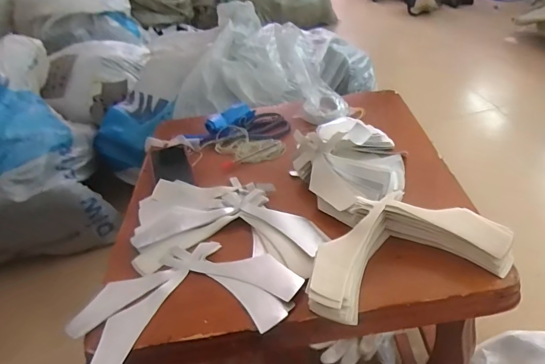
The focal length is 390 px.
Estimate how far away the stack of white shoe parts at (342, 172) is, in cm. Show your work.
Edge pixels: (293, 169), (405, 169)
Real span ≈ 20.7 cm
Span in pixels = 405 − 293 = 112 px
Distance = focal length × real span / span in pixels = 390 × 20.7 / 112 = 72.1 cm
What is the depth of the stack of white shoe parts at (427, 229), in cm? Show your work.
Edge pixels: (308, 299), (513, 234)
Real span ≈ 32.2 cm
Span in pixels = √((513 − 308)² + (299 − 234)²) = 215 px
Distance = focal length × real span / span in pixels = 390 × 32.2 / 215 = 58.4 cm
